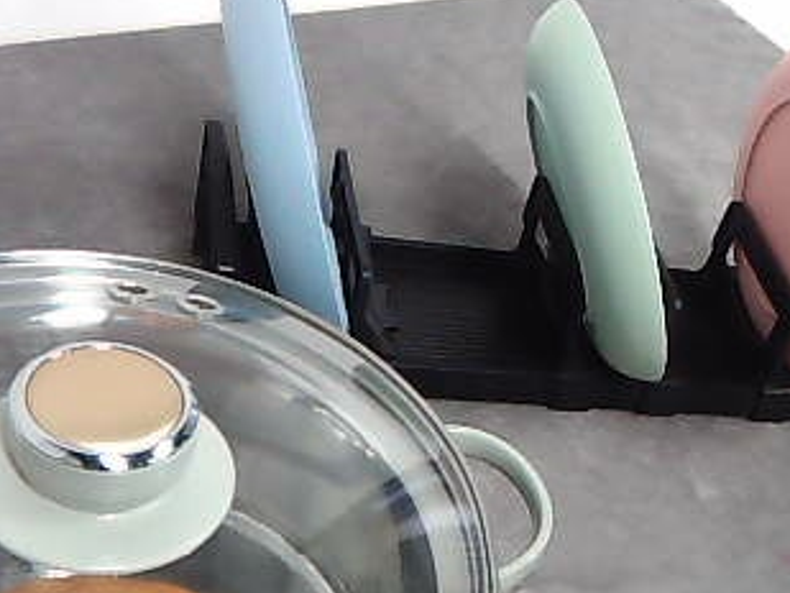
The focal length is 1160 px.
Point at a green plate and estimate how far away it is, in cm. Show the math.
Pixel: (573, 108)
Edge pixels: (548, 11), (640, 380)
Size in the image = √((640 - 548)² + (380 - 11)²) = 380 px
Physical size ≈ 19.2 cm
Distance from the camera = focal length × physical size / size in the image = 1160 × 19.2 / 380 = 58.6 cm
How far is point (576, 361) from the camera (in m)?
0.647
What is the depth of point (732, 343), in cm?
72.5
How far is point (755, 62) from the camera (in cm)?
106.0
